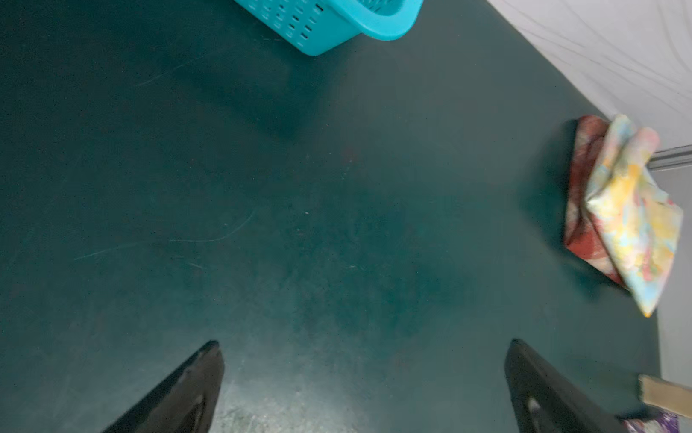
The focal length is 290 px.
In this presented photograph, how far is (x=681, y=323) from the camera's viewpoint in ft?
1.64

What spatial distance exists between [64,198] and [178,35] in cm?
12.9

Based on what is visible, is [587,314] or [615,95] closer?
[587,314]

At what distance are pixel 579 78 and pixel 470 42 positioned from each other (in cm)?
27.4

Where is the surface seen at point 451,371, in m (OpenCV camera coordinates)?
(0.108, 0.145, 0.292)

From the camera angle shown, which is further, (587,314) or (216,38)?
(587,314)

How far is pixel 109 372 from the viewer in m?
0.19

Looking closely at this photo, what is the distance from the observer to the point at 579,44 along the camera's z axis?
41.7cm

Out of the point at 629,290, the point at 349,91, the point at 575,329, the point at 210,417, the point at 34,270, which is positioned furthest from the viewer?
the point at 629,290

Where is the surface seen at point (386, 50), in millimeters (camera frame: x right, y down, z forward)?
(44, -168, 298)

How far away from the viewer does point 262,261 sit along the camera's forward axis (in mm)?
227

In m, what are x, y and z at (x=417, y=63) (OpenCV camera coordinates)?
(0.083, -0.164, 0.315)

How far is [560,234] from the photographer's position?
1.312 feet

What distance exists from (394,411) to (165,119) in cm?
28.8

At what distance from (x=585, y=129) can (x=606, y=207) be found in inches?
5.57

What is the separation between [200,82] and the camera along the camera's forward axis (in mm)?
221

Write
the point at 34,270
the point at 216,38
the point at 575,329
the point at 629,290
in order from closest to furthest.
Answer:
the point at 34,270 < the point at 216,38 < the point at 575,329 < the point at 629,290

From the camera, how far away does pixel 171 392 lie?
0.08 meters

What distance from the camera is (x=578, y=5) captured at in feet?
1.20

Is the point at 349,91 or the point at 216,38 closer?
the point at 216,38

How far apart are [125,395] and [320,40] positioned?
10.18 inches

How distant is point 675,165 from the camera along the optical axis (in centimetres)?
56.0

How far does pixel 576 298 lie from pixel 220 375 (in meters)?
0.48
